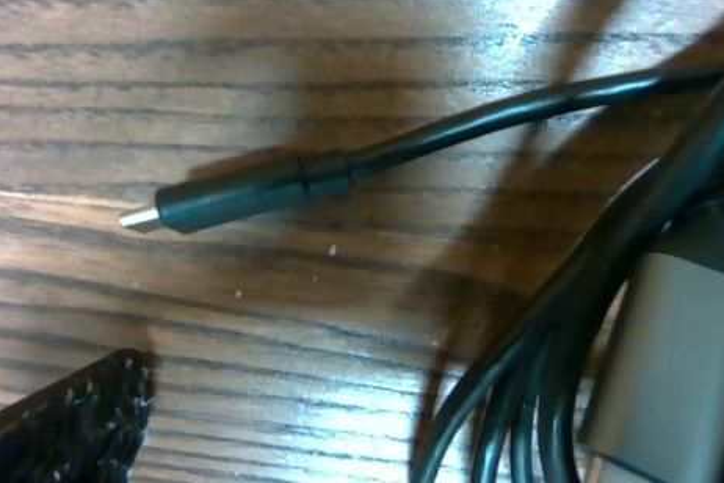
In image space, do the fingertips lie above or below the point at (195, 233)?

below

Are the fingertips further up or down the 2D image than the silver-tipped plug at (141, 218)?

down

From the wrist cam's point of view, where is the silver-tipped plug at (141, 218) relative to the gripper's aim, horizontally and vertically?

46 mm left and 29 mm up

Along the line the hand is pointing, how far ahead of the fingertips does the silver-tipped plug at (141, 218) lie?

10 mm

